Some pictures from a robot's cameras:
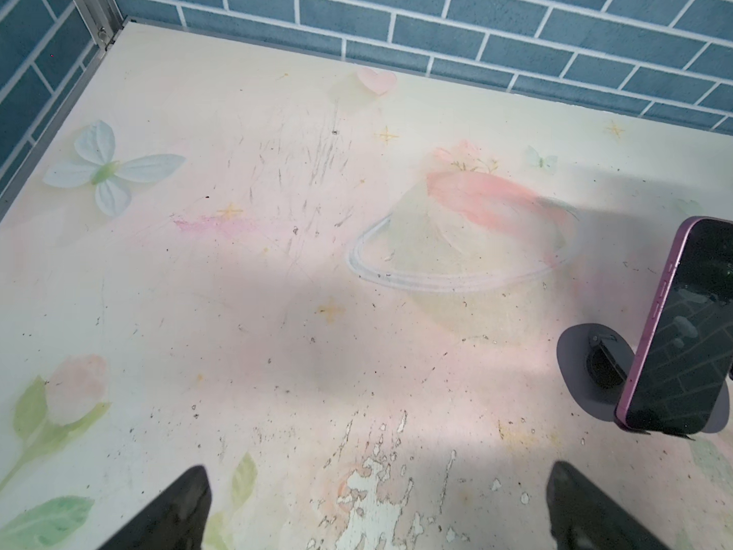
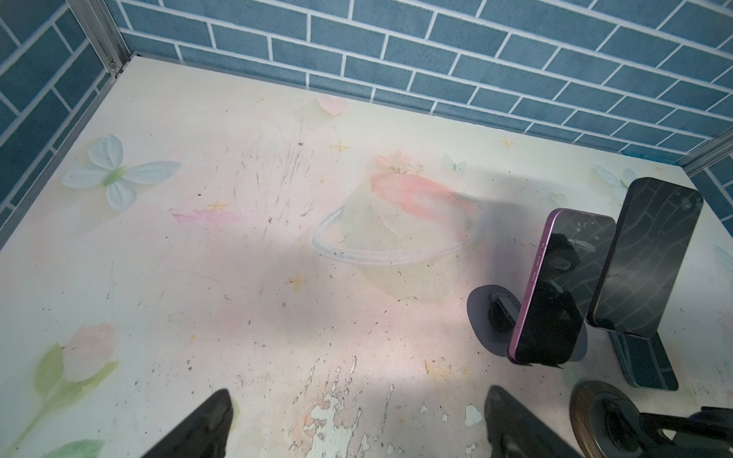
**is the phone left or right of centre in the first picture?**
right

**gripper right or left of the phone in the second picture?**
left

